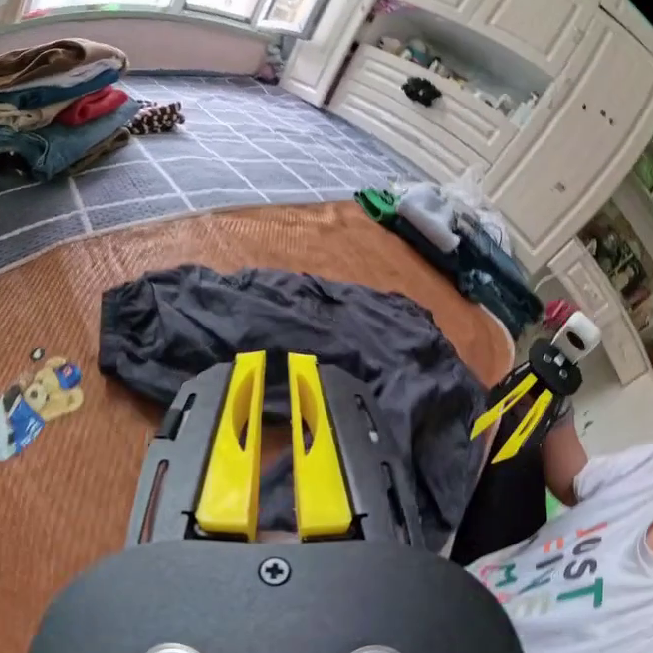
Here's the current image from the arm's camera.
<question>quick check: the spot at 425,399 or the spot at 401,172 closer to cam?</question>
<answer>The spot at 425,399 is closer.</answer>
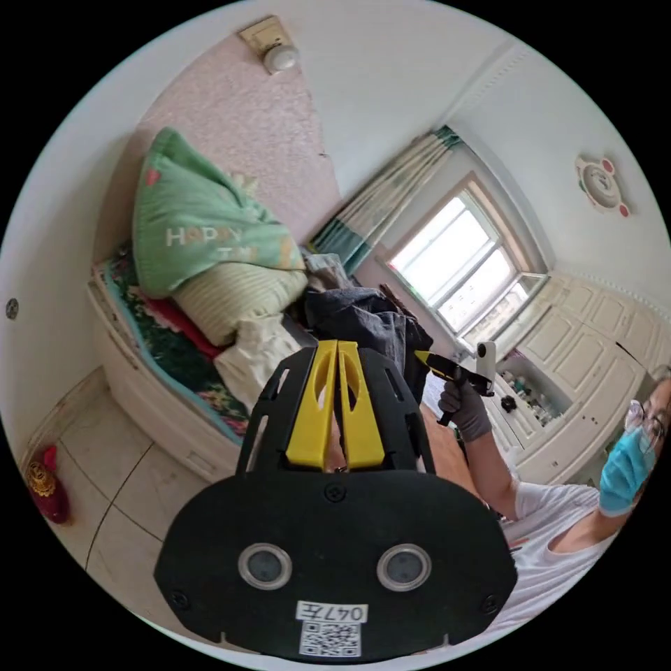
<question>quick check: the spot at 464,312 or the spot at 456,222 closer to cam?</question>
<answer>The spot at 456,222 is closer.</answer>
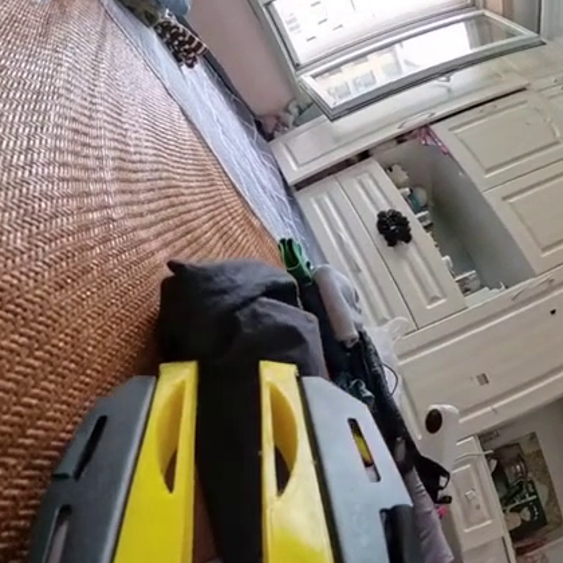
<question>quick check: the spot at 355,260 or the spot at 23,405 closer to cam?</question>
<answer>The spot at 23,405 is closer.</answer>
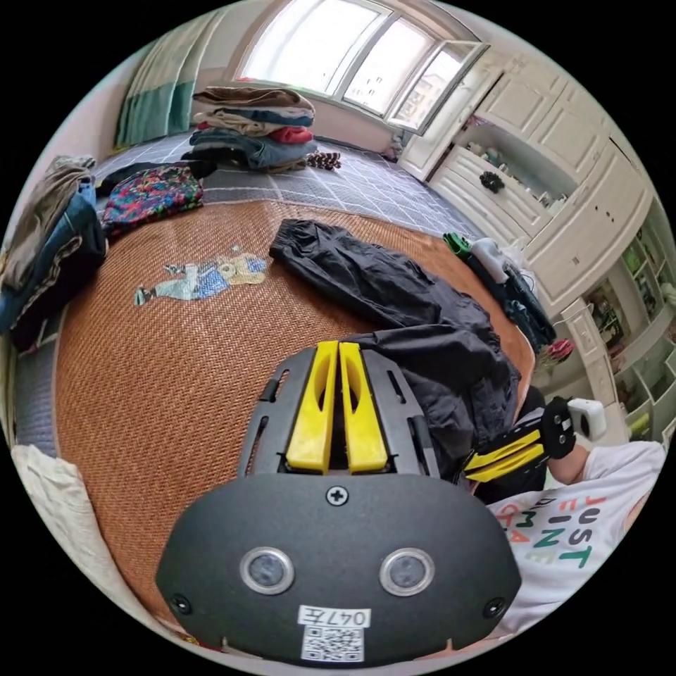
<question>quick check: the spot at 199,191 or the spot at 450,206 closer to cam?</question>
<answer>The spot at 199,191 is closer.</answer>
